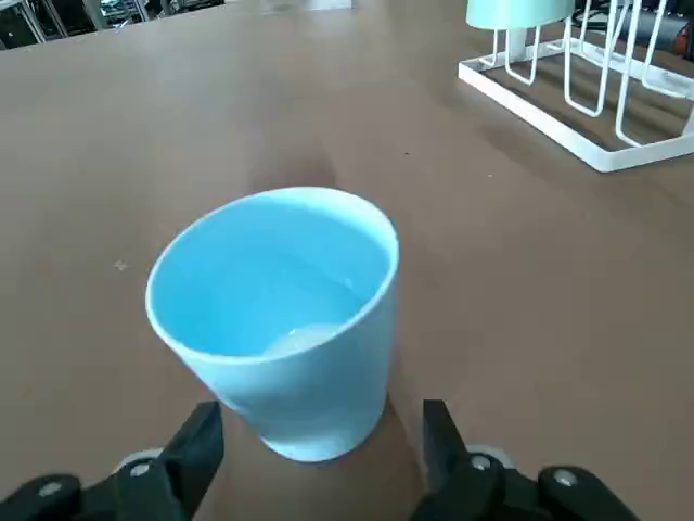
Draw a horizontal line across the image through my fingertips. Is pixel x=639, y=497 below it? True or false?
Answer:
True.
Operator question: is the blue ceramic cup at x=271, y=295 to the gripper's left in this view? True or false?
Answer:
true
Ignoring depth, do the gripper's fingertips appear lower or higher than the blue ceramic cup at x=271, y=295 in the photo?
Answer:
Lower.
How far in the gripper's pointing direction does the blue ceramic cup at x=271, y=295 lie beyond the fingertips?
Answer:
26 mm forward.
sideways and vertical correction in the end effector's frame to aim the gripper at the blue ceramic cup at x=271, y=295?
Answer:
24 mm left, 38 mm up.
